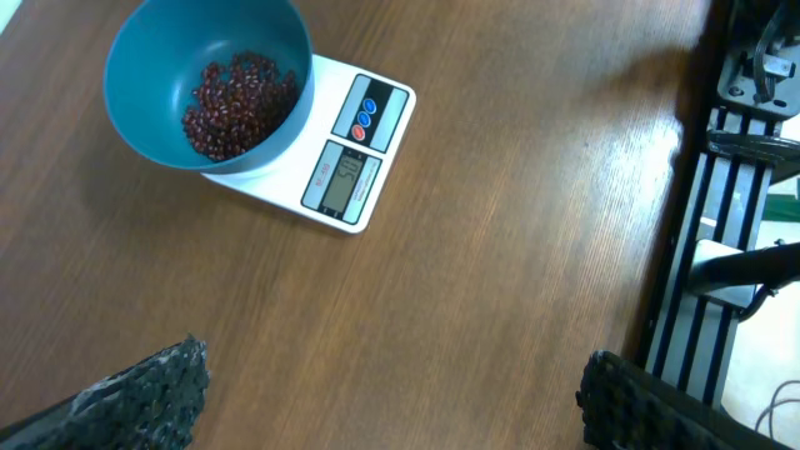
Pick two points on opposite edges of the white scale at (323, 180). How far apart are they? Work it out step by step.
Real span ≈ 15.4 cm
Edges: (283, 208), (339, 63)
Span in the image = √((339 − 283)² + (208 − 63)²) = 155 px
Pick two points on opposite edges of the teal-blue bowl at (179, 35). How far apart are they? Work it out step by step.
Real span ≈ 16.6 cm
Edges: (104, 86), (313, 86)
Span in the image = 313 − 104 = 209 px
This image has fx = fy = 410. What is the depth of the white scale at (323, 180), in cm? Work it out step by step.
Distance from the camera = focal length × real span ÷ span in the image = 410 × 15.4 ÷ 155 = 40.7 cm
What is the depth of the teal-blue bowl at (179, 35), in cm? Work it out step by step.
Distance from the camera = focal length × real span ÷ span in the image = 410 × 16.6 ÷ 209 = 32.6 cm
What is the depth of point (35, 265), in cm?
39.9
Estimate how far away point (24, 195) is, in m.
0.42
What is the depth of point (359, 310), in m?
0.37
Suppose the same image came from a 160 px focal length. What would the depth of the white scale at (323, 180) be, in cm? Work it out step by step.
Distance from the camera = focal length × real span ÷ span in the image = 160 × 15.4 ÷ 155 = 15.9 cm
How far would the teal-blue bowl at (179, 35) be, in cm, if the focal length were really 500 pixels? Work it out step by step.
Distance from the camera = focal length × real span ÷ span in the image = 500 × 16.6 ÷ 209 = 39.7 cm
